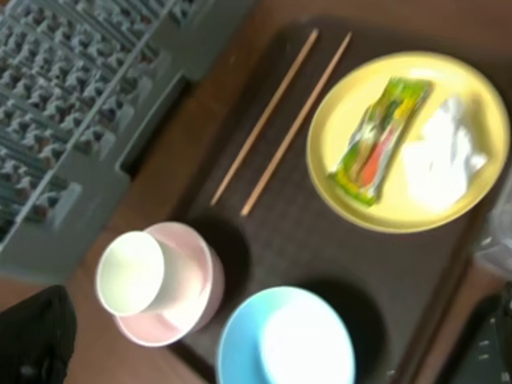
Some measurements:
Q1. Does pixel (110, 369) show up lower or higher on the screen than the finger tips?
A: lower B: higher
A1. A: lower

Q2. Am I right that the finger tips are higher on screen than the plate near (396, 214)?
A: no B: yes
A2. A: no

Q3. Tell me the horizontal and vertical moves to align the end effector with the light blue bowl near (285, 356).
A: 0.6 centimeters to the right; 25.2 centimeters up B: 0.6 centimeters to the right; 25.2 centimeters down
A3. B: 0.6 centimeters to the right; 25.2 centimeters down

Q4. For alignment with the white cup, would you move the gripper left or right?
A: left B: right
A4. A: left

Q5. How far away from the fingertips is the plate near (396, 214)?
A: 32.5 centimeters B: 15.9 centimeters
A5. A: 32.5 centimeters

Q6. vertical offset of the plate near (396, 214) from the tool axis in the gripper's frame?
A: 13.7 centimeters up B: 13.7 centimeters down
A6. B: 13.7 centimeters down

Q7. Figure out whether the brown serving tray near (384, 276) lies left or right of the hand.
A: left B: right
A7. B: right

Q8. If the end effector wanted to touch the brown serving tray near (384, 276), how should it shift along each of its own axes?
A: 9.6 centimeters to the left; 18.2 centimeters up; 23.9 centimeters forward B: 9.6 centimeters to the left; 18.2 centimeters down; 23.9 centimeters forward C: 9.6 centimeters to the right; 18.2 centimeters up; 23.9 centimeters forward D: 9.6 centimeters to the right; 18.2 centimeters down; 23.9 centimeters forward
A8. D: 9.6 centimeters to the right; 18.2 centimeters down; 23.9 centimeters forward

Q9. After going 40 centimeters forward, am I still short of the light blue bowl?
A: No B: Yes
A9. A: No

